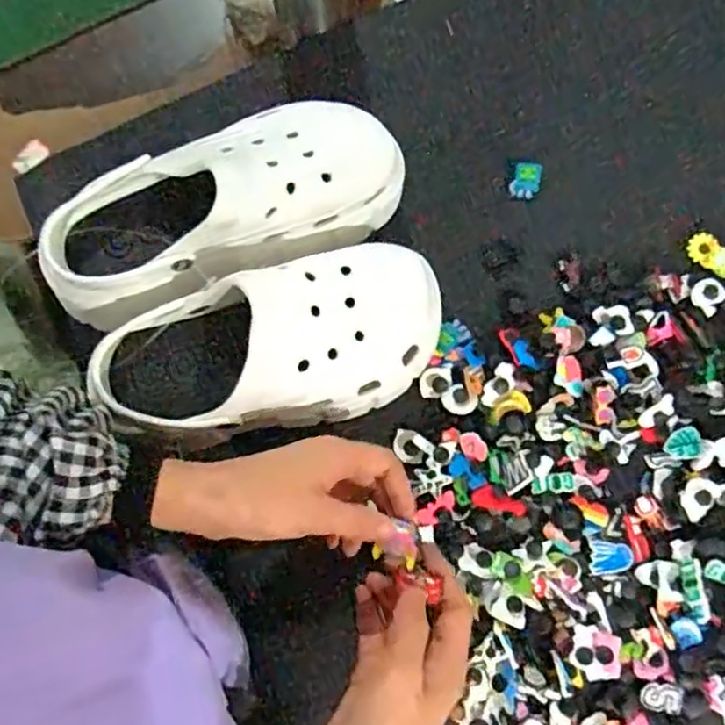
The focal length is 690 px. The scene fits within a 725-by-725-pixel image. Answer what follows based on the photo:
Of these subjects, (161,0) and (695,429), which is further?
(161,0)

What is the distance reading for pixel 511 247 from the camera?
1.773 feet

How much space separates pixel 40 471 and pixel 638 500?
15.18 inches

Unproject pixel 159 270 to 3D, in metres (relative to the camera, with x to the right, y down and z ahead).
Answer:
(-0.134, -0.060, 0.453)

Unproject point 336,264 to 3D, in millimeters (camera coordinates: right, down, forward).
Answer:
(-17, -65, 459)

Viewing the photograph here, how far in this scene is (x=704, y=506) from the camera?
47.3 cm

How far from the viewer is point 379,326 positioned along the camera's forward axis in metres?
0.461

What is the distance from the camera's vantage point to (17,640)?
0.261m

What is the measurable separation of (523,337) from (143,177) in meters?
0.294

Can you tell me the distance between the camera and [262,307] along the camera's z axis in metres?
0.431

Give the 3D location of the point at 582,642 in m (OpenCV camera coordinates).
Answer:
(0.147, 0.187, 0.461)

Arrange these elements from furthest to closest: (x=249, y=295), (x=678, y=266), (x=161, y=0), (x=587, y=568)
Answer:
(x=161, y=0)
(x=678, y=266)
(x=587, y=568)
(x=249, y=295)

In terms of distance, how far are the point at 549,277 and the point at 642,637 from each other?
262 mm

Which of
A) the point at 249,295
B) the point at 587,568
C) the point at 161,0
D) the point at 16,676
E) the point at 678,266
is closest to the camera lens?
the point at 16,676

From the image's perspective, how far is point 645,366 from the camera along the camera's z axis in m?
0.498

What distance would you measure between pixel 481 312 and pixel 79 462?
30.8 cm

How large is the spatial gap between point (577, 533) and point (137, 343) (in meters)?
0.322

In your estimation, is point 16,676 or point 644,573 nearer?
point 16,676

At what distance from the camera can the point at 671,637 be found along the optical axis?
0.462 meters

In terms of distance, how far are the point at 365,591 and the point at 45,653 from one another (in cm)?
19.2

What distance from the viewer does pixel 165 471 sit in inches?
15.00

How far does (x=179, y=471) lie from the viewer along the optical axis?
38.5cm

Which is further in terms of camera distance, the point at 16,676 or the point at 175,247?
the point at 175,247
